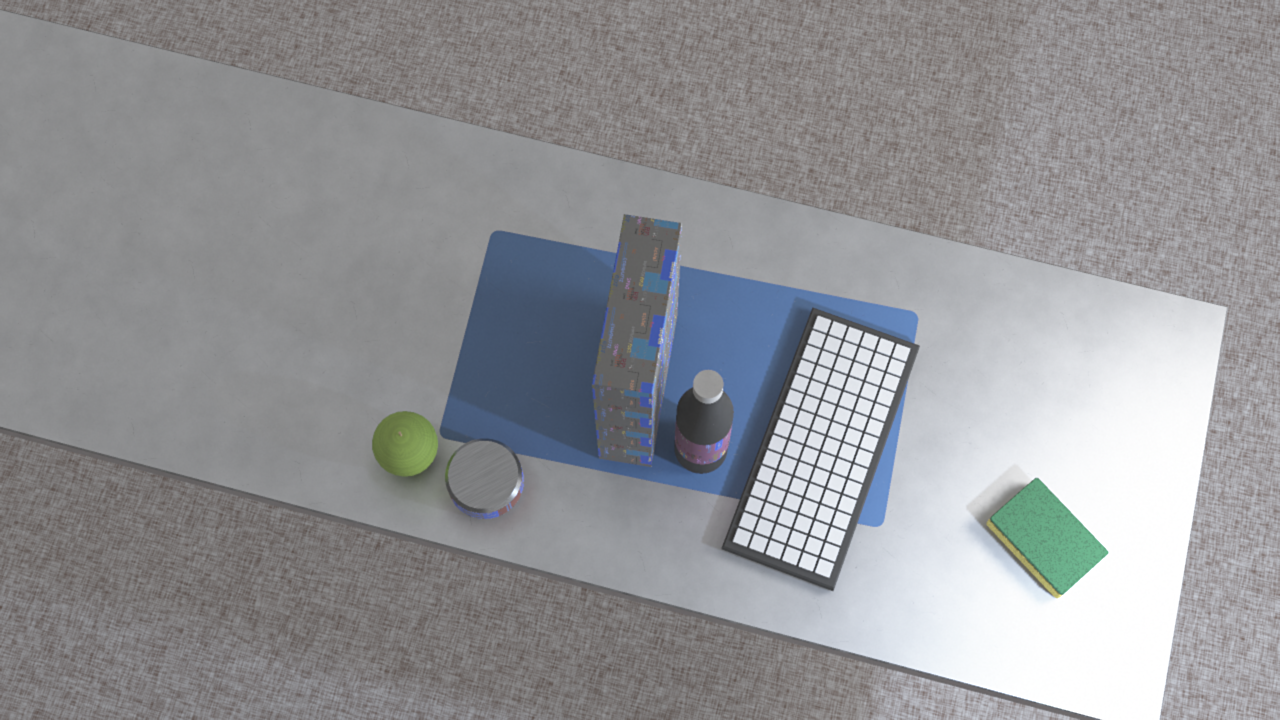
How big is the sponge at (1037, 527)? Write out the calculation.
True span: about 11.2 cm
Endpoints: (1011, 499), (1083, 576)
Apparent span = sqrt((1083 - 1011)^2 + (576 - 499)^2) = 105 px
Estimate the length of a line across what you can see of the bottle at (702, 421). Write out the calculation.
True span: about 5.7 cm
Endpoints: (676, 420), (731, 423)
Apparent span = sqrt((731 - 676)^2 + (423 - 420)^2) = 55 px
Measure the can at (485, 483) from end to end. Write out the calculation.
True span: about 8.8 cm
Endpoints: (474, 440), (494, 517)
Apparent span = sqrt((494 - 474)^2 + (517 - 440)^2) = 80 px
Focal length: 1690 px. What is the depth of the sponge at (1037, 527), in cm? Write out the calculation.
Distance from the camera = focal length * true span / apparent span = 1690 * 11.2 / 105 = 180.3 cm
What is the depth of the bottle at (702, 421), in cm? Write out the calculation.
Distance from the camera = focal length * true span / apparent span = 1690 * 5.7 / 55 = 175.1 cm
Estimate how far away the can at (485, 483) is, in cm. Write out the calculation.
Distance from the camera = focal length * true span / apparent span = 1690 * 8.8 / 80 = 185.9 cm
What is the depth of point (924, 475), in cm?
188.7
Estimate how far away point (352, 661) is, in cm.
270.5
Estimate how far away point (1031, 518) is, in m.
1.843
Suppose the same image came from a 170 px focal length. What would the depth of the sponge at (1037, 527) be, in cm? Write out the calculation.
Distance from the camera = focal length * true span / apparent span = 170 * 11.2 / 105 = 18.1 cm
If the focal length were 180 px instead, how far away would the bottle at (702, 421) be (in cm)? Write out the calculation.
Distance from the camera = focal length * true span / apparent span = 180 * 5.7 / 55 = 18.7 cm
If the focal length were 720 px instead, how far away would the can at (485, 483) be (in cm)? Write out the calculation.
Distance from the camera = focal length * true span / apparent span = 720 * 8.8 / 80 = 79.2 cm
